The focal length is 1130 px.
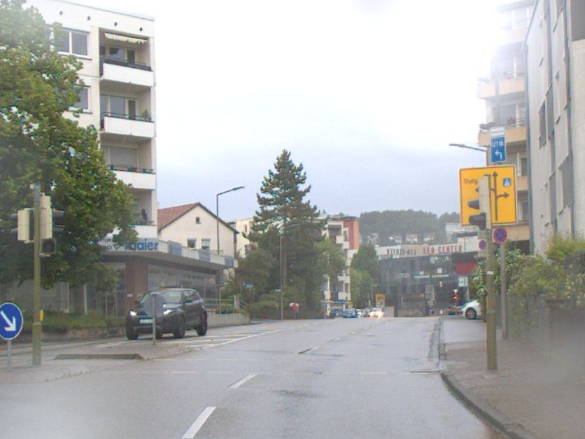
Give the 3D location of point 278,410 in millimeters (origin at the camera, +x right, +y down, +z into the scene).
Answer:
(-171, 2262, 13966)

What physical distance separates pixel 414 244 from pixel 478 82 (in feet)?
133

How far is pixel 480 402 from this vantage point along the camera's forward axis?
45.5 ft

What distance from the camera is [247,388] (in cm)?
1744

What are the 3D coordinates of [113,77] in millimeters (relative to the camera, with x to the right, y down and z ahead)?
(-9698, -7342, 61781)

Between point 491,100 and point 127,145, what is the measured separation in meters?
22.1

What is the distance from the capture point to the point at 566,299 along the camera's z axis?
20.3 metres

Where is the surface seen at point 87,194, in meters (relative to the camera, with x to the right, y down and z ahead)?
(-7.98, -0.91, 43.98)

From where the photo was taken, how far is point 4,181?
42.9 meters

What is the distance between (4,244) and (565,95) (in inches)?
911

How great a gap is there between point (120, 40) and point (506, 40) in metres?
22.6

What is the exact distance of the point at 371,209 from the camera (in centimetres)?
3038

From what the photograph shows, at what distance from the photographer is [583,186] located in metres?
32.4

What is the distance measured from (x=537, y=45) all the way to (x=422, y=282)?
17.7 meters

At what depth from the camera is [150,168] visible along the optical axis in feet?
211

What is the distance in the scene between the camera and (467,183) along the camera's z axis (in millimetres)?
30191

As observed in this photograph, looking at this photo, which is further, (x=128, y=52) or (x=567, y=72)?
(x=128, y=52)

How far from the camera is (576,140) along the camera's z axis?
3303 cm

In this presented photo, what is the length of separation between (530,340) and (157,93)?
41187 millimetres
